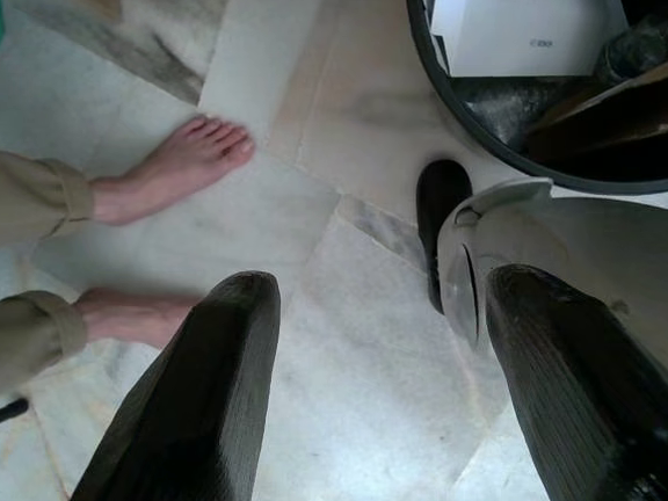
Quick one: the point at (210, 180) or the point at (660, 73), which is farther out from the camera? the point at (210, 180)
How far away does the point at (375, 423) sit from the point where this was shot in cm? 65.6 cm
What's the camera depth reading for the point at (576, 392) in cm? 6.3 cm
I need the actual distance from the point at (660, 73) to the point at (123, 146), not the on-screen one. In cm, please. 64.5 cm
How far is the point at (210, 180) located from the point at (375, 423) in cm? 40.6 cm
